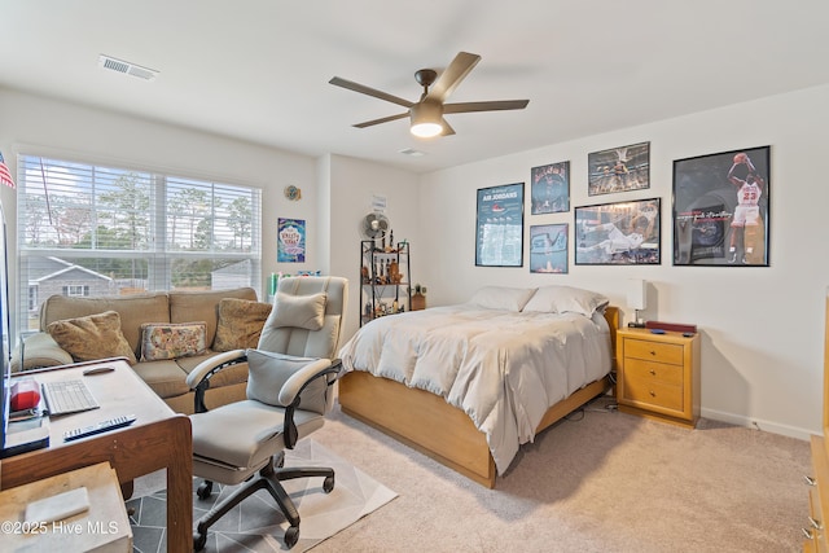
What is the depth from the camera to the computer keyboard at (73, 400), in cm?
147.3
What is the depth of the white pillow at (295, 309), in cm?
249.4
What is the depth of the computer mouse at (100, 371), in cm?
184.4
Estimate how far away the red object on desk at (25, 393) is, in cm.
134.5
